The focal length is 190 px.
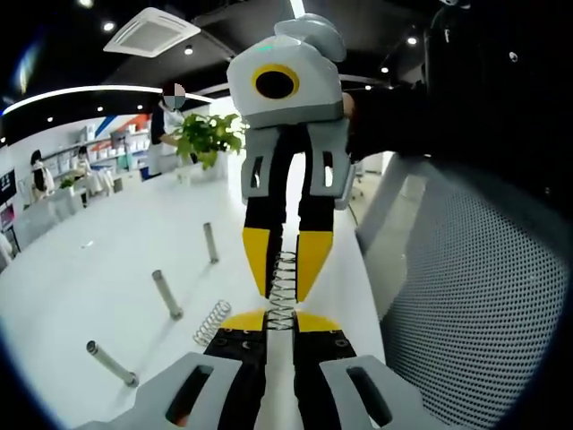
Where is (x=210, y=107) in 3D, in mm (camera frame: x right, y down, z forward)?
(-2057, -3237, 4360)

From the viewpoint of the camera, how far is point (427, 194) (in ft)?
0.632

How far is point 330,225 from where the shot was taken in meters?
0.114

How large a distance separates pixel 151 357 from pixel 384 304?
0.272 m

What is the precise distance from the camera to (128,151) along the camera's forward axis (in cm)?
303.3

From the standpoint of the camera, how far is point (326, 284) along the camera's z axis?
0.218 metres

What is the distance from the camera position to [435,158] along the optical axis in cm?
18.2

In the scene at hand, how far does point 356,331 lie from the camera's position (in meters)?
0.152

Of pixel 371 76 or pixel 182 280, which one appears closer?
pixel 182 280

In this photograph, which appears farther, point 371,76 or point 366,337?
point 371,76

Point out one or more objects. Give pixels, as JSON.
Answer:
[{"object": "grey mesh chair", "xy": [466, 296]}]

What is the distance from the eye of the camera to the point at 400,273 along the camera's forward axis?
0.205 m

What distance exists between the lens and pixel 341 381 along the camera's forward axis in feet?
0.144

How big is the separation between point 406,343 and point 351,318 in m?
0.071

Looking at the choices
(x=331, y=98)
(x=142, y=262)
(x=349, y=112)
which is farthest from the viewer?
(x=142, y=262)

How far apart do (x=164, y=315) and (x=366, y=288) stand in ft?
0.781

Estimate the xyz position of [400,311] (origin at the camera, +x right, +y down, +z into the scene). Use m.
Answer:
(0.135, 0.103, 0.172)

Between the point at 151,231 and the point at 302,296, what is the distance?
38.7cm
